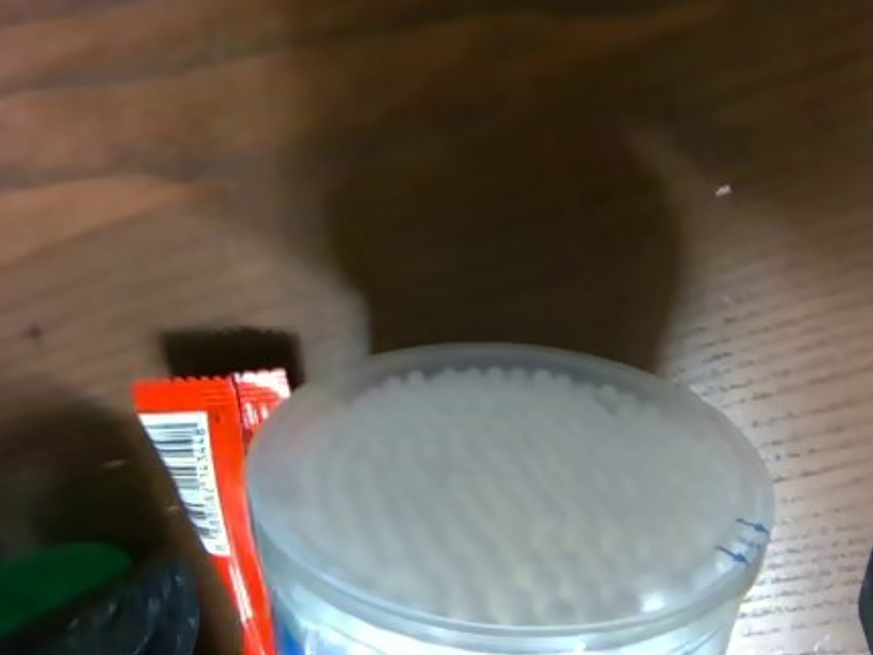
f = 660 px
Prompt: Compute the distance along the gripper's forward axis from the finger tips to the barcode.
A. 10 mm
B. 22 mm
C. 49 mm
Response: C.

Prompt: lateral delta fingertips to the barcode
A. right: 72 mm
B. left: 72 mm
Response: B.

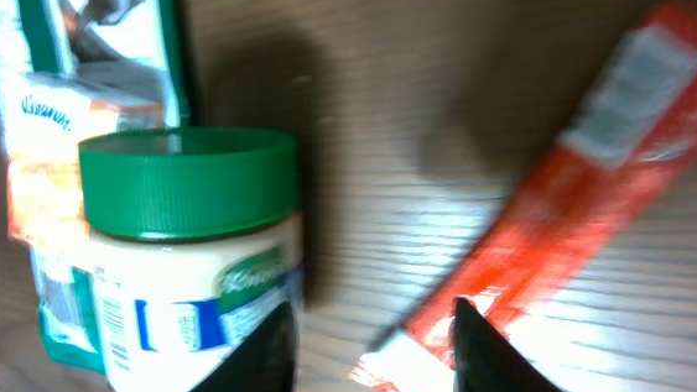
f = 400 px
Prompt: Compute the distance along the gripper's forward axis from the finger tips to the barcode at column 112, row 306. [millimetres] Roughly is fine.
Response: 18 mm.

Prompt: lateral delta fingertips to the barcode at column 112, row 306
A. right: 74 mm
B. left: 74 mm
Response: B.

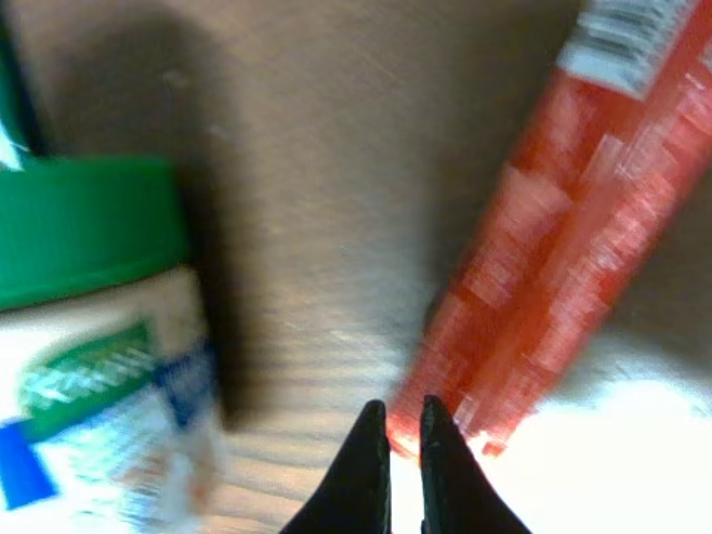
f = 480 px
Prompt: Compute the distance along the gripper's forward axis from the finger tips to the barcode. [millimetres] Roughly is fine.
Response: 11 mm.

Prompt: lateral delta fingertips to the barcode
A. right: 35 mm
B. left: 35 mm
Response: A.

